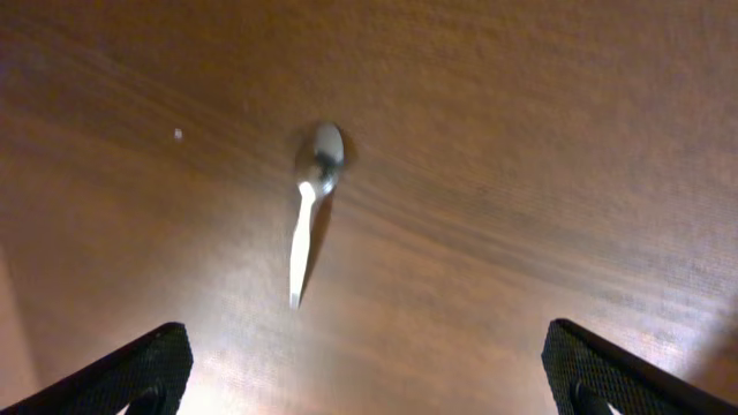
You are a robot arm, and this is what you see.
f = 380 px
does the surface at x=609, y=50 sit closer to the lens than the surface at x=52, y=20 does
yes

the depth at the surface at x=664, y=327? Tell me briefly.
Approximately 7.9in.

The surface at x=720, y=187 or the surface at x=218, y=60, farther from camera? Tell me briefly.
The surface at x=218, y=60.

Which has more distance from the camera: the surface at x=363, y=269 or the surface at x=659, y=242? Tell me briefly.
The surface at x=363, y=269 is further.

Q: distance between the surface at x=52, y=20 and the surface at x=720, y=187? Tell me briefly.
15.3in

